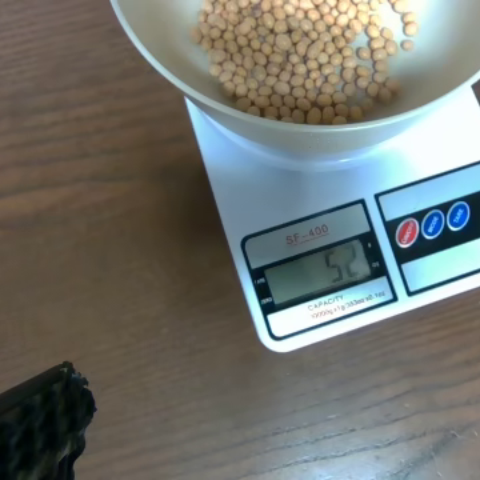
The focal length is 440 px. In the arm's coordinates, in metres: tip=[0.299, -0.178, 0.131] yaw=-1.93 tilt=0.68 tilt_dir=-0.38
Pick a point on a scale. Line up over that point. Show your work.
Scale: at (452, 272)
Where the gripper would land: (289, 361)
Offset right in the picture ≈ 0.083 m
Offset up in the picture ≈ 0.046 m
Picture right, in the arm's axes = (cos(yaw), sin(yaw)) = (cos(-1.93), sin(-1.93)) = (-0.352, -0.936)
Picture up, in the arm's axes = (-sin(yaw), cos(yaw)) = (0.936, -0.352)
Move = offset right × picture right + offset up × picture up = 0.083 × (-0.352, -0.936) + 0.046 × (0.936, -0.352) = (0.014, -0.094) m
New position = tip + move = (0.299, -0.178) + (0.014, -0.094) = (0.313, -0.272) m
Distance to move = √(0.014² + (-0.094)²) = 0.095 m
Lined up to begin with (within 0.02 m)? 0.095 ≥ 0.02, so no
